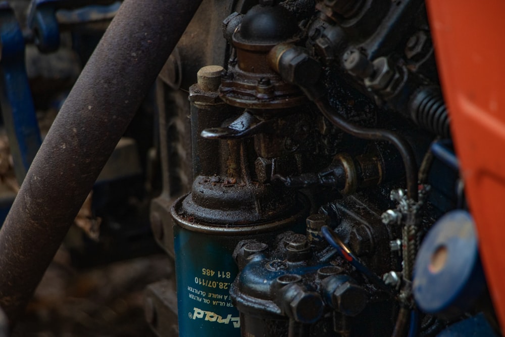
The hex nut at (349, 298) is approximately 0.022 m in width.
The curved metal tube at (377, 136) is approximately 0.008 m in width.
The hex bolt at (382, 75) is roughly 0.023 m across.
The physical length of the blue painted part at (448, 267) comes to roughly 0.060 m.
